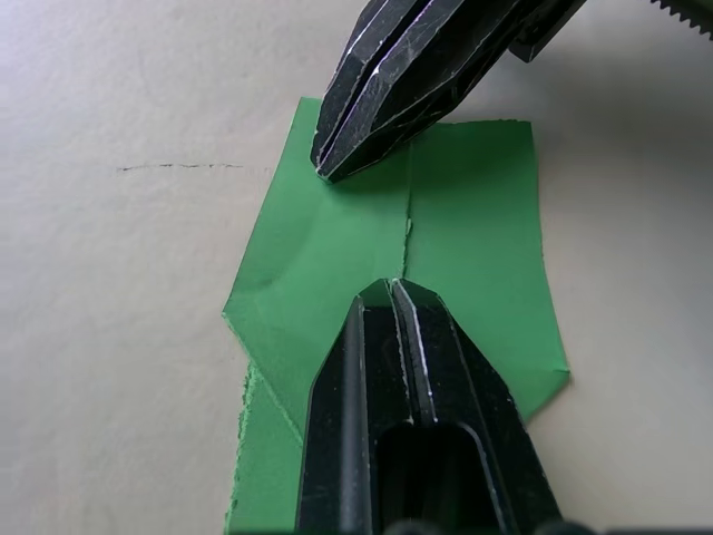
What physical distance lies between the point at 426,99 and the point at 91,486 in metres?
0.106

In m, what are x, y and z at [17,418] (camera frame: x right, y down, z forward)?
(-0.066, 0.030, 0.085)

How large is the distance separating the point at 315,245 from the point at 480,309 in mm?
43

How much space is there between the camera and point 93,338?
3.64 inches

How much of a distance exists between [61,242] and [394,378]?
3.47 inches

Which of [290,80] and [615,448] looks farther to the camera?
[290,80]

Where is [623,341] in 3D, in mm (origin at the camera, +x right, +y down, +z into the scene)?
(65, 18, 106)

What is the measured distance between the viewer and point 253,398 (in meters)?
0.090

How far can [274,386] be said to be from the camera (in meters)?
0.093

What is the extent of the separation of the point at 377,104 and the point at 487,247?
46 millimetres

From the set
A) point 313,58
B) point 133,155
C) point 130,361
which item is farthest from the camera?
point 313,58

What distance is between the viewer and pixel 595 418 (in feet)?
0.316

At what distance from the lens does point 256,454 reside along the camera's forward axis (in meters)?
0.085

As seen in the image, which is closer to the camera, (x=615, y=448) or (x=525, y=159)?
(x=615, y=448)

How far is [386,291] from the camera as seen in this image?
0.092 metres

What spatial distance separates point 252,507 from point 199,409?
21mm

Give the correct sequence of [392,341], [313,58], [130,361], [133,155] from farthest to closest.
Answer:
[313,58], [133,155], [130,361], [392,341]

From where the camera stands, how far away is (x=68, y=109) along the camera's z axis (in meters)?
0.124

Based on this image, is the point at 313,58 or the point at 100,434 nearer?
the point at 100,434

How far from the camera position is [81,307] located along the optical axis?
9.6cm

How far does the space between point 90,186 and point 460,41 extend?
0.320 ft

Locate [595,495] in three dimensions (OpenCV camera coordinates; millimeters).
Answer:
(49, 47, 89)

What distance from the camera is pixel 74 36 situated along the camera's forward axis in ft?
0.450
